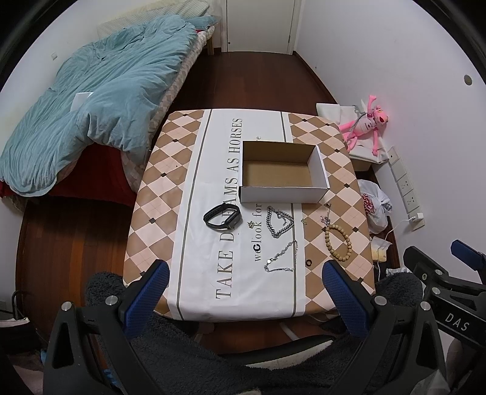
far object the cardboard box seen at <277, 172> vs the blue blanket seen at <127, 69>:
blue blanket
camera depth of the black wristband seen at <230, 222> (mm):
359
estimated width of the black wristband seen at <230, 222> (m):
0.055
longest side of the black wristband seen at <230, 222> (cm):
7.9
